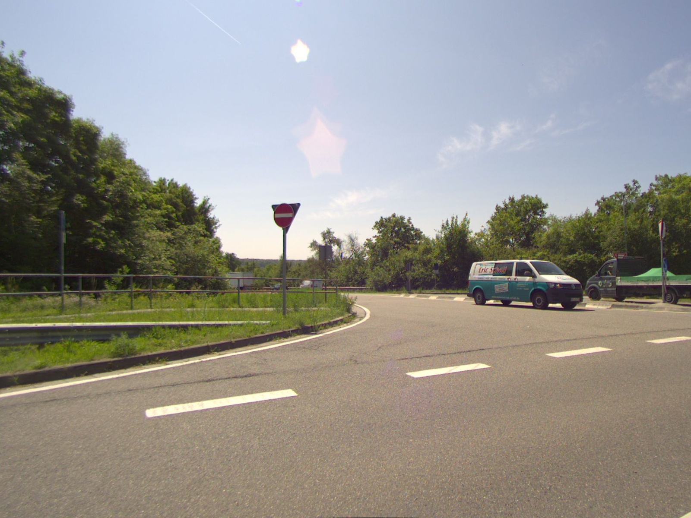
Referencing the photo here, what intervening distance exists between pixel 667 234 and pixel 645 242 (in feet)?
6.81

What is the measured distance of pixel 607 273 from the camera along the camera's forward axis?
2193 centimetres

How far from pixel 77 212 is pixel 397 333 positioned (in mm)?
20817

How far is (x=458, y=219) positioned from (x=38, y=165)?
3332cm

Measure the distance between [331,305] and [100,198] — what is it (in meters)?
18.0

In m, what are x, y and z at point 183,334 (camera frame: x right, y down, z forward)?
(-2.83, 1.28, 7.73)

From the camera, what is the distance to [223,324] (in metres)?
8.40

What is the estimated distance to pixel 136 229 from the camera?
2509cm

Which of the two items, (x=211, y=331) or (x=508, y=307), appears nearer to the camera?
(x=211, y=331)

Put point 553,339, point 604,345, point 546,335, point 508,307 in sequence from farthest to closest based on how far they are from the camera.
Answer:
point 508,307
point 546,335
point 553,339
point 604,345

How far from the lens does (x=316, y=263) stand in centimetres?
7395

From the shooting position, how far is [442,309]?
47.2ft

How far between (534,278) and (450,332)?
8.87 m

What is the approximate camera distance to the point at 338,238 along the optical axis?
72.6m

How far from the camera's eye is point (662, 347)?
7.14 metres

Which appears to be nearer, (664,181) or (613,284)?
(613,284)

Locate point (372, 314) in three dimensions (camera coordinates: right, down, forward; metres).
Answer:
(0.84, 1.62, 12.81)

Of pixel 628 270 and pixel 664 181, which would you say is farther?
pixel 664 181

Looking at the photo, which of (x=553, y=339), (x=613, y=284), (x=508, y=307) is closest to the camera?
(x=553, y=339)

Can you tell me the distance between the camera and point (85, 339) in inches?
273

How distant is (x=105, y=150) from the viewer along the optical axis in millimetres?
30030

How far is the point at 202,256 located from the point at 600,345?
29911 mm

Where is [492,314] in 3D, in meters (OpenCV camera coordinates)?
(4.34, 1.58, 12.19)
